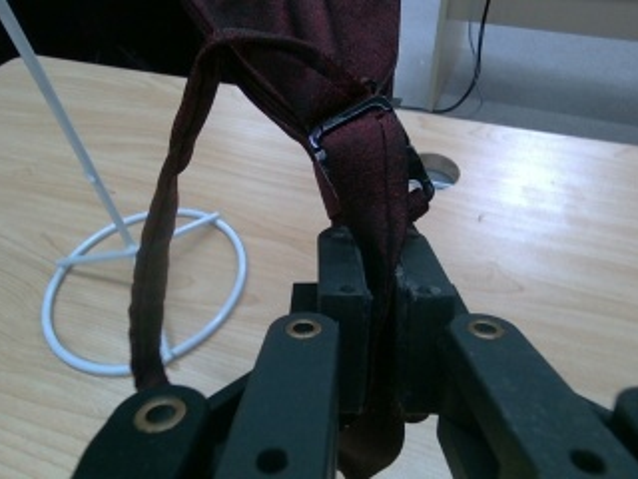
How far from the camera would you say the point at (76, 258) is? Answer in cm. Leave out the unit.
30.8
I want to know how far the point at (569, 304) is from the camera. Answer in cm. Leave out the unit.
26.7
How far is the point at (459, 70) from me, looking through this camera? Answer in cm. Leave out the unit.
160.6
Range to the point at (44, 456)? Answer in cm. Leave out the unit.
23.1
What depth does the camera see the point at (421, 84) at? Answer in cm. Leave out the unit.
173.6
Which is nearer to us in this shot, the point at (401, 376) or the point at (266, 318)?
point at (401, 376)
